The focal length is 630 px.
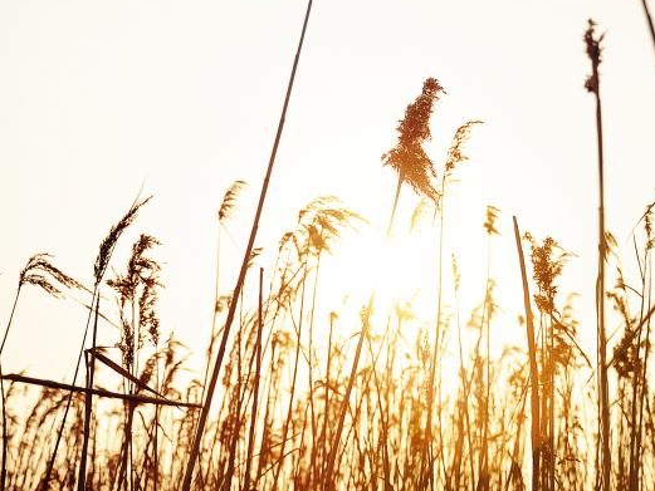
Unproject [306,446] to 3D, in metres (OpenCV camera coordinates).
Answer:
(-0.11, 1.08, 3.52)

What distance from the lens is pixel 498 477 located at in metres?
3.50

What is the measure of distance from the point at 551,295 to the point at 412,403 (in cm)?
226

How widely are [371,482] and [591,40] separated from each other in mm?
2218

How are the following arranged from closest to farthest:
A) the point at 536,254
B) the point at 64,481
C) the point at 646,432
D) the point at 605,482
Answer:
the point at 605,482 → the point at 536,254 → the point at 646,432 → the point at 64,481

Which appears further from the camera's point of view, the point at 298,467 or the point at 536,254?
the point at 298,467

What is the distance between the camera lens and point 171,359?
12.4ft

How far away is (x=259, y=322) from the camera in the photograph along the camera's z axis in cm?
252

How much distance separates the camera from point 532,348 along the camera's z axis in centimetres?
149

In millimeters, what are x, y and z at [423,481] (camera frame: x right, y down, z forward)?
(476, 1146, 3148)

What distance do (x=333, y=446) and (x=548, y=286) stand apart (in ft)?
3.40

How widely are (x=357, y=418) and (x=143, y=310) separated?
3.69 feet

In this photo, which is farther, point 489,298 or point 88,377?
point 489,298

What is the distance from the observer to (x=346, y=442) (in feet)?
9.32

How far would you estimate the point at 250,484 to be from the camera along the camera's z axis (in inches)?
103

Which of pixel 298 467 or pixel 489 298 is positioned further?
pixel 489 298

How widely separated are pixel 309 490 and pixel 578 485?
1340 millimetres

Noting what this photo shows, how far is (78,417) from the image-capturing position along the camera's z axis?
15.4 feet

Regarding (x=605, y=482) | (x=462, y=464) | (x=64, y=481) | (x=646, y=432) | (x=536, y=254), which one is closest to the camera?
(x=605, y=482)

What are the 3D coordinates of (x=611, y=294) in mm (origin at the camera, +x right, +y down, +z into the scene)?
(1925, 327, 4167)

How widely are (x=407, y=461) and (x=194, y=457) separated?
2.13m

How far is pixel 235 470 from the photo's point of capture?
2.63 metres

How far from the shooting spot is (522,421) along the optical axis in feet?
8.46
